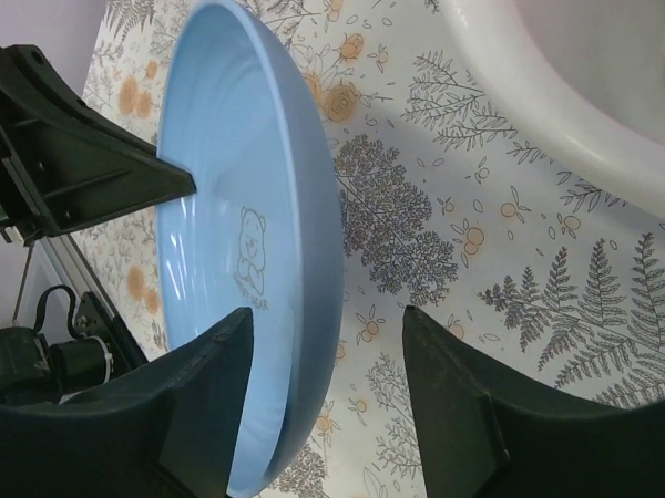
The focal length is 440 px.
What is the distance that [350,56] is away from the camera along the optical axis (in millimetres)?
317

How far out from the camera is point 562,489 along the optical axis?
2.11 inches

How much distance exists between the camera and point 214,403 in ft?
0.322

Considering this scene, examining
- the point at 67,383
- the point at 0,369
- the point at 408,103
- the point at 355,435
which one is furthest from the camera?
the point at 67,383

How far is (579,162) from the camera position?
0.329 ft

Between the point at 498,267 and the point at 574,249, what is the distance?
41 mm

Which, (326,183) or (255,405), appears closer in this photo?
(326,183)

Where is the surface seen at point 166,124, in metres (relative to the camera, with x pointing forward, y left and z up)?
(0.242, 0.092, 0.069)

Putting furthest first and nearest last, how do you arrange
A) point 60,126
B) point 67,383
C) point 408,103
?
1. point 67,383
2. point 408,103
3. point 60,126

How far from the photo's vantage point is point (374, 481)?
0.995 feet

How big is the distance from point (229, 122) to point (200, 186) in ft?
0.176

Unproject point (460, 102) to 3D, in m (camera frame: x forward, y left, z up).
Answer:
(0.267, -0.078, 0.089)

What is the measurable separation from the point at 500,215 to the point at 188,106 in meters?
0.183

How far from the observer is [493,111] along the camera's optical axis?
0.254m

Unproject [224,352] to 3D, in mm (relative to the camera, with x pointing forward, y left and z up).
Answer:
(107, 27, -26)

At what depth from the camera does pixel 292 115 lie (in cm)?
11.5

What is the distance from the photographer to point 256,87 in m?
0.192

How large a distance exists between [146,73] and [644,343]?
51.5cm

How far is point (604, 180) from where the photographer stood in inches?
3.85

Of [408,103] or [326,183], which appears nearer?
[326,183]

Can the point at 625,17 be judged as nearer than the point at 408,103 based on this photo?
Yes

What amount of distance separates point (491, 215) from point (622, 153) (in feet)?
0.531

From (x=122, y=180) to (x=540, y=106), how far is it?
22.3cm
